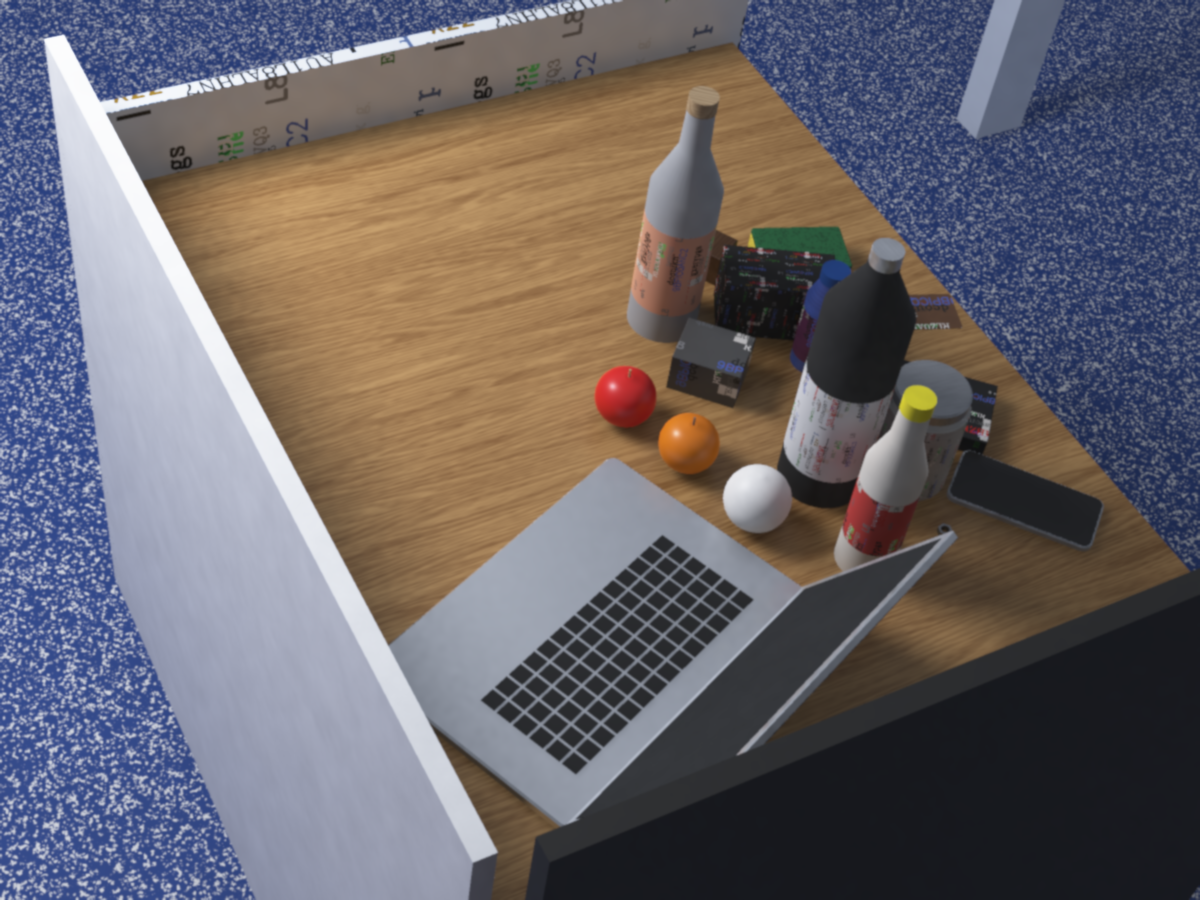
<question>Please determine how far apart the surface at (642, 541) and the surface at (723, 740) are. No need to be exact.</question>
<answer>About 0.3 m.</answer>
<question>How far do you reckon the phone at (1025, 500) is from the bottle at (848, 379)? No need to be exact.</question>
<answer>About 0.3 m.</answer>
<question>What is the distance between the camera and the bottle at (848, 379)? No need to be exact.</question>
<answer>About 1.7 m.</answer>
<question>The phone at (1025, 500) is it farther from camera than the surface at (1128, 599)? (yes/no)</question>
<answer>Yes.</answer>
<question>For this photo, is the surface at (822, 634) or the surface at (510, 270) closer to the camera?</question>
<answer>The surface at (822, 634).</answer>
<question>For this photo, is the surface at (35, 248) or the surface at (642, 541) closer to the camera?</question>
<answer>The surface at (642, 541).</answer>
